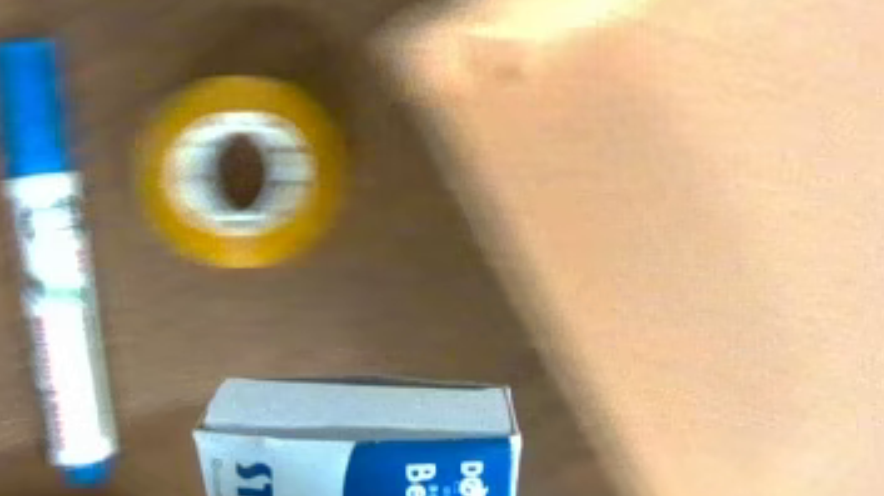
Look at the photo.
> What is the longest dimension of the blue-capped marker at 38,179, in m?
0.143
